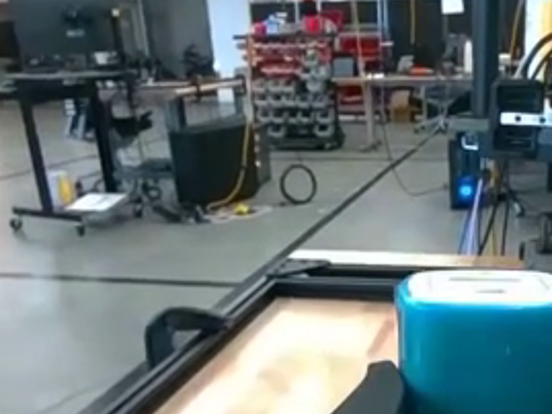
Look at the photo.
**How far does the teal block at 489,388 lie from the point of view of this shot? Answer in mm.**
Estimated at 89mm.

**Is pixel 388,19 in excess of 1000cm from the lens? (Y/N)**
N

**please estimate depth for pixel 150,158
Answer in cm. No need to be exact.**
Roughly 471cm from the viewpoint.

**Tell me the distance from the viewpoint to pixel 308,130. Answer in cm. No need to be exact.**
549cm or so.

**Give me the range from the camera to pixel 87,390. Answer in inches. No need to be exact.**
That's 94in.

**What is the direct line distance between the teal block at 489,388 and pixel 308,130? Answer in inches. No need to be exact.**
It comes to 214in.

